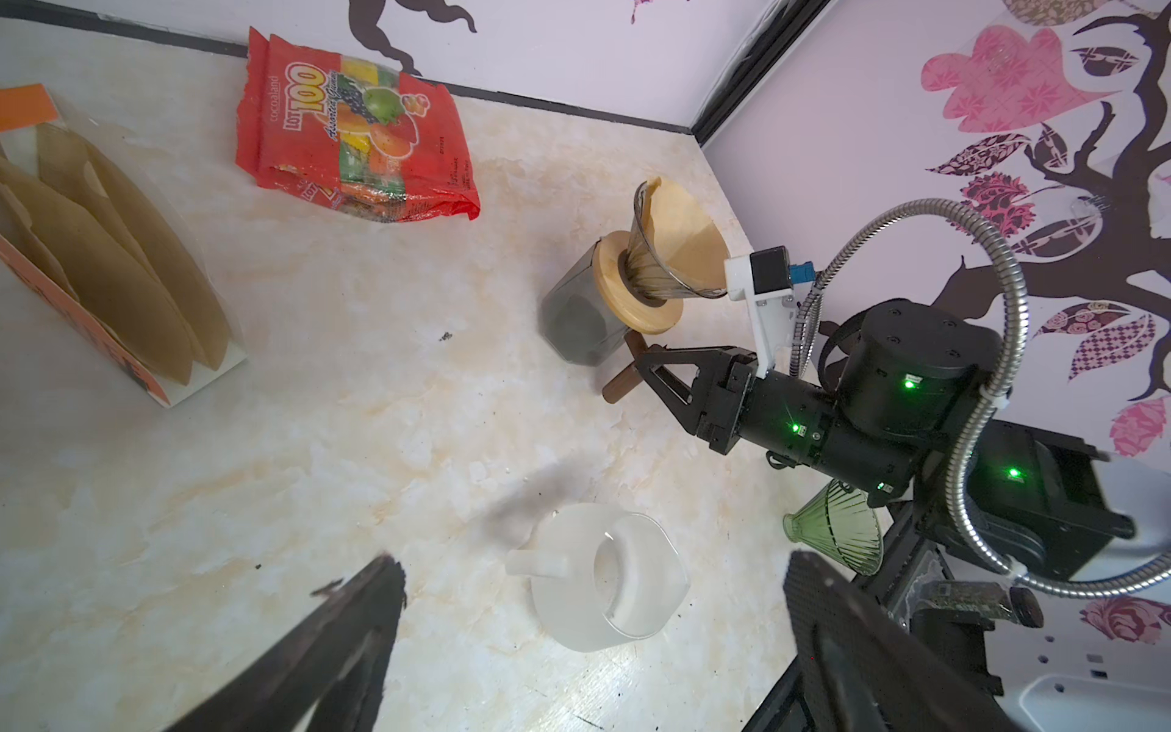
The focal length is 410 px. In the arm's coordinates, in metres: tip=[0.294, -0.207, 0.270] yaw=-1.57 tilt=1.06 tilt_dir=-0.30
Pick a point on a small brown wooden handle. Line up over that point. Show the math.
Small brown wooden handle: pixel (620, 382)
Where the gripper would land: (415, 597)
Offset right in the image ≈ 0.151 m
Offset up in the image ≈ 0.173 m
Image right, in the arm's axes = (cos(yaw), sin(yaw)) = (cos(-1.57), sin(-1.57)) = (0.001, -1.000)
Image up, in the arm's axes = (-sin(yaw), cos(yaw)) = (1.000, 0.001)
Move = offset right × image right + offset up × image up = 0.151 × (0.001, -1.000) + 0.173 × (1.000, 0.001) = (0.173, -0.151) m
New position = tip + move = (0.294, -0.207) + (0.173, -0.151) = (0.467, -0.358) m
Distance to move = √(0.173² + (-0.151)²) = 0.230 m
Lined up already (within 0.02 m)? 0.230 ≥ 0.02, so no
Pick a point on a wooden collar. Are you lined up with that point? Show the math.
Wooden collar: pixel (638, 312)
Where the gripper would land: (415, 597)
Offset right in the image ≈ 0.129 m
Offset up in the image ≈ 0.203 m
Image right, in the arm's axes = (cos(yaw), sin(yaw)) = (cos(-1.57), sin(-1.57)) = (0.001, -1.000)
Image up, in the arm's axes = (-sin(yaw), cos(yaw)) = (1.000, 0.001)
Move = offset right × image right + offset up × image up = 0.129 × (0.001, -1.000) + 0.203 × (1.000, 0.001) = (0.203, -0.129) m
New position = tip + move = (0.294, -0.207) + (0.203, -0.129) = (0.497, -0.336) m
Distance to move = √(0.203² + (-0.129)²) = 0.241 m
Lined up (within 0.02 m)? 0.241 ≥ 0.02, so no
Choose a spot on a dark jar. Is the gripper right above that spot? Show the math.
Dark jar: pixel (574, 324)
Where the gripper would land: (415, 597)
Offset right in the image ≈ 0.098 m
Offset up in the image ≈ 0.218 m
Image right, in the arm's axes = (cos(yaw), sin(yaw)) = (cos(-1.57), sin(-1.57)) = (0.001, -1.000)
Image up, in the arm's axes = (-sin(yaw), cos(yaw)) = (1.000, 0.001)
Move = offset right × image right + offset up × image up = 0.098 × (0.001, -1.000) + 0.218 × (1.000, 0.001) = (0.218, -0.098) m
New position = tip + move = (0.294, -0.207) + (0.218, -0.098) = (0.512, -0.305) m
Distance to move = √(0.218² + (-0.098)²) = 0.239 m
Lined up (within 0.02 m)? 0.239 ≥ 0.02, so no
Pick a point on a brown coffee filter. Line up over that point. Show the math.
Brown coffee filter: pixel (687, 230)
Where the gripper would land: (415, 597)
Offset right in the image ≈ 0.147 m
Offset up in the image ≈ 0.257 m
Image right, in the arm's axes = (cos(yaw), sin(yaw)) = (cos(-1.57), sin(-1.57)) = (0.001, -1.000)
Image up, in the arm's axes = (-sin(yaw), cos(yaw)) = (1.000, 0.001)
Move = offset right × image right + offset up × image up = 0.147 × (0.001, -1.000) + 0.257 × (1.000, 0.001) = (0.257, -0.147) m
New position = tip + move = (0.294, -0.207) + (0.257, -0.147) = (0.551, -0.354) m
Distance to move = √(0.257² + (-0.147)²) = 0.296 m
Lined up already (within 0.02 m)? 0.296 ≥ 0.02, so no
